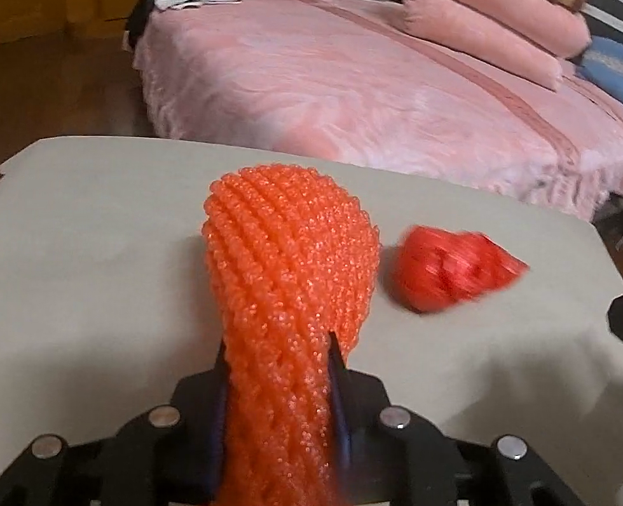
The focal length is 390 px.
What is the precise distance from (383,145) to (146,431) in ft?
1.557

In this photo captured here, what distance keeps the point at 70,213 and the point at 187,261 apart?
100mm

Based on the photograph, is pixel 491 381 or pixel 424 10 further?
pixel 424 10

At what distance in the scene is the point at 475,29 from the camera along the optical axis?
41.06 inches

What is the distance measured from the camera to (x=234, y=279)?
11.5 centimetres

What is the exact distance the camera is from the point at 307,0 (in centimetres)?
138.6

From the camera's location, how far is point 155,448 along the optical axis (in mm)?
64

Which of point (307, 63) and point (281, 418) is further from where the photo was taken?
point (307, 63)

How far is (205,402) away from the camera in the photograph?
8.1cm

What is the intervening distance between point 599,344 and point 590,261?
0.113 m

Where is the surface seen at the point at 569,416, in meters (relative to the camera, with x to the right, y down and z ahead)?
(0.161, 0.099, 0.187)

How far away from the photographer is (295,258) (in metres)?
0.125

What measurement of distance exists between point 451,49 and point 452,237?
3.909 feet

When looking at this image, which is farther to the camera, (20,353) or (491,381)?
(491,381)

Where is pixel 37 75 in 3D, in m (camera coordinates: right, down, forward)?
(-1.562, -1.040, 1.683)

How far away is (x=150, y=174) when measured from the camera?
0.914ft

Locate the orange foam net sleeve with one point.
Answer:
[290,316]

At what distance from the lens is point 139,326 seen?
0.186 m
